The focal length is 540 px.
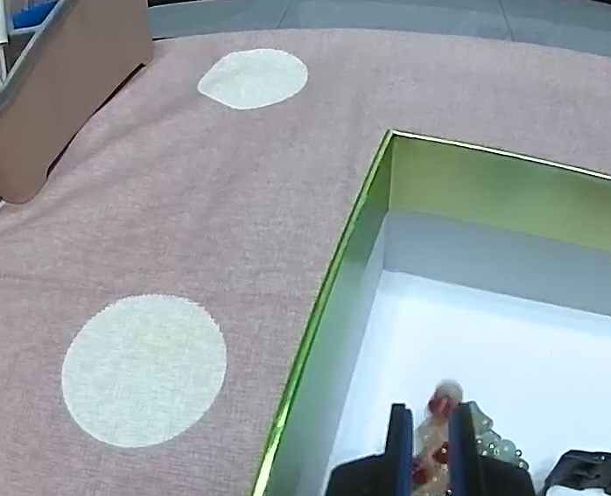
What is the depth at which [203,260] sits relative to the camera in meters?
0.239

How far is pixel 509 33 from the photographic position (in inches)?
50.98

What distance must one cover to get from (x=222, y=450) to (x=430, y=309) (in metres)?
0.098

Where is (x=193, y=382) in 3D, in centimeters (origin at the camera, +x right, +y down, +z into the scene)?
(-4.5, 5.0, 20.0)

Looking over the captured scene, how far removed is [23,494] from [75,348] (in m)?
0.066

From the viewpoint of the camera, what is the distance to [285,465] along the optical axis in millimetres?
116

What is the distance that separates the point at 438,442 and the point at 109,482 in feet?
0.393

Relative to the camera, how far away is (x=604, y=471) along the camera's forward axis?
0.146 metres

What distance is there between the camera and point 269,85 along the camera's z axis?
1.078 feet

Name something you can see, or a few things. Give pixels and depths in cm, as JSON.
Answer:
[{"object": "pink dotted cloth", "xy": [75, 250], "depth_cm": 24.9}]

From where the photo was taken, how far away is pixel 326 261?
0.767ft

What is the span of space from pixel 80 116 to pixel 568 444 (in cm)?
31.5

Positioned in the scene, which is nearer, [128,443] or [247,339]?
[128,443]

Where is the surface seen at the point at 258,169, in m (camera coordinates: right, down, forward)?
(-0.025, -0.040, 0.276)

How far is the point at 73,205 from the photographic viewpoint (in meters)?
0.270

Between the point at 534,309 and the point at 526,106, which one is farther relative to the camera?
the point at 526,106

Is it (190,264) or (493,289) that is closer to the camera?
(493,289)

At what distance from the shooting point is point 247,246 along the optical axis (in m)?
0.243
